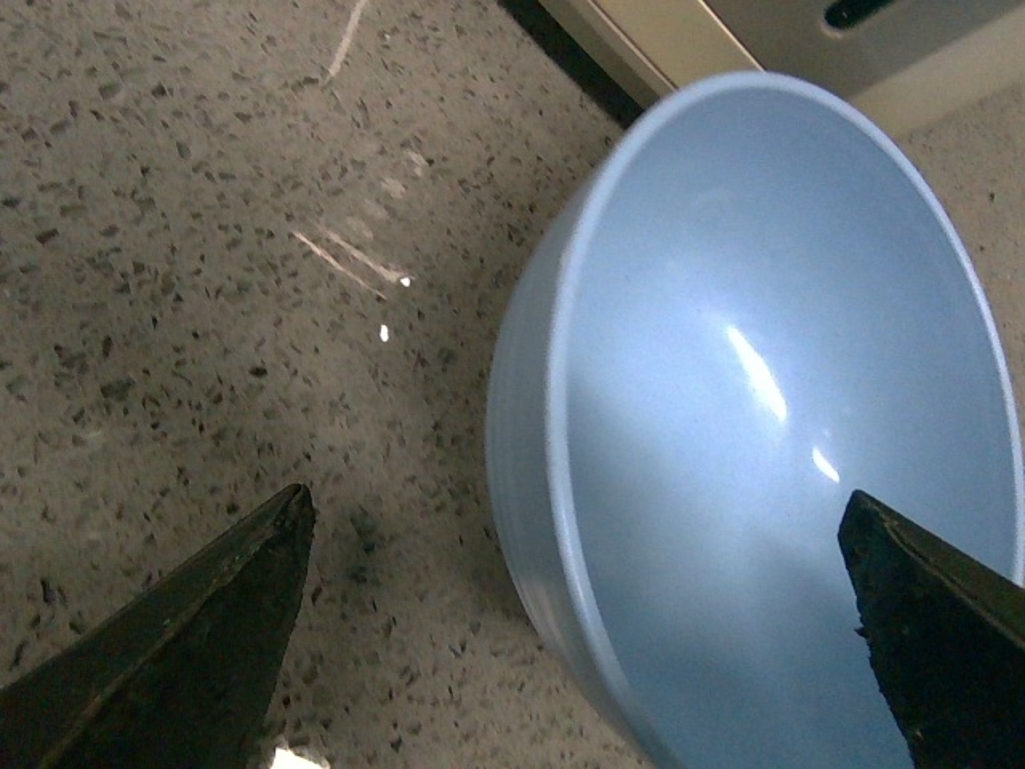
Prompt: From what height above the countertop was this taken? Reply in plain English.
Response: It's 121 mm up.

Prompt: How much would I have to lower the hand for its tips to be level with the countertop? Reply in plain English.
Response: The tips are 38 mm up.

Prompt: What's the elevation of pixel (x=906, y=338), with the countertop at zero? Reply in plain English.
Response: Its height is 41 mm.

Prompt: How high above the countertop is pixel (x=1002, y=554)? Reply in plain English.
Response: It's 54 mm up.

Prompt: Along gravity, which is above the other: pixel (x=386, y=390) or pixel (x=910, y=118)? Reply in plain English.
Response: It's pixel (x=910, y=118).

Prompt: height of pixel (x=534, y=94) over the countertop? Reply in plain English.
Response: It's 0 mm up.

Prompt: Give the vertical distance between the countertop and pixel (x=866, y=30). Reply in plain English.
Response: It's 64 mm up.

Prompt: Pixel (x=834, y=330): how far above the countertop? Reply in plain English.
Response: It's 28 mm up.

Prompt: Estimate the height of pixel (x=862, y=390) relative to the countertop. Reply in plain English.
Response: Its height is 28 mm.

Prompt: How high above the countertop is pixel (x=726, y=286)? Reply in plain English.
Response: Its height is 17 mm.

